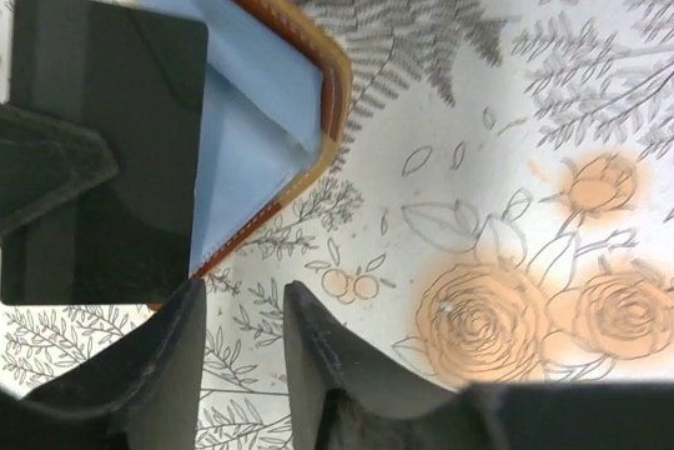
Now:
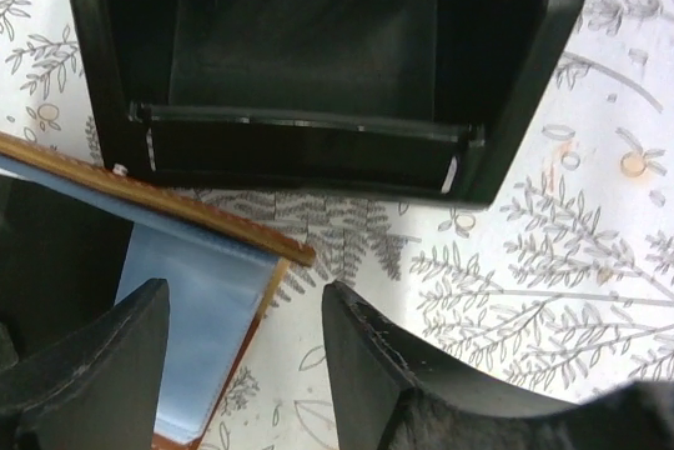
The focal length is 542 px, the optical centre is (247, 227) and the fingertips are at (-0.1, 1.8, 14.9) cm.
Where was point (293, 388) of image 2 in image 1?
[399, 194]
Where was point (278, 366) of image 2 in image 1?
[380, 175]
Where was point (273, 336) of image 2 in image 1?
[371, 145]
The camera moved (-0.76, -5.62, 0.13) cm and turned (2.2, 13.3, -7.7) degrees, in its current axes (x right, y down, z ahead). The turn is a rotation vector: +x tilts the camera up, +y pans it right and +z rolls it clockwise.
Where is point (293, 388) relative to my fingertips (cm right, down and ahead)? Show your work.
Same point in image 1: (399, 194)
Lens distortion: small
Corrected for the turn = (399, 194) rotated by (-2.2, -13.3, 7.7) degrees = (271, 227)
Disparity in y = 227 - 388 = -161 px
Pixels from centre = 227 - 227 = 0 px
Depth = (focal length × move down - pixels from centre × move ahead) / disparity = (542 × (-5.62) - 0 × 0.13) / (-161) = (-3046.04 - 0) / (-161) = -3046.04 / (-161) = 18.9 cm
Right of the camera = (x - centre x) × depth / focal length = (293 - 247) × 18.9 / 542 = 1.6 cm
Down from the camera = (y - centre y) × depth / focal length = (388 - 227) × 18.9 / 542 = 5.6 cm
Offset = (right, down, depth) - fingertips = (1.6, 5.6, 18.9) - (-0.1, 1.8, 14.9) = (1.7, 3.8, 4.0) cm
Between the fingers? no
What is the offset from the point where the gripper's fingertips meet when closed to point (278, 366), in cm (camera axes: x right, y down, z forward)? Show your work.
Same point in image 1: (380, 175)
Lens distortion: small
Corrected for the turn = (380, 175) rotated by (-2.2, -13.3, 7.7) degrees = (256, 207)
Disparity in y = 207 - 366 = -159 px
Pixels from centre = 207 - 227 = -20 px
Depth = (focal length × move down - pixels from centre × move ahead) / disparity = (542 × (-5.62) - (-20) × 0.13) / (-159) = (-3046.04 - (-2.6)) / (-159) = -3043.44 / (-159) = 19.1 cm
Right of the camera = (x - centre x) × depth / focal length = (278 - 247) × 19.1 / 542 = 1.1 cm
Down from the camera = (y - centre y) × depth / focal length = (366 - 227) × 19.1 / 542 = 4.9 cm
Offset = (right, down, depth) - fingertips = (1.1, 4.9, 19.1) - (-0.1, 1.8, 14.9) = (1.2, 3.1, 4.2) cm
Between the fingers? no
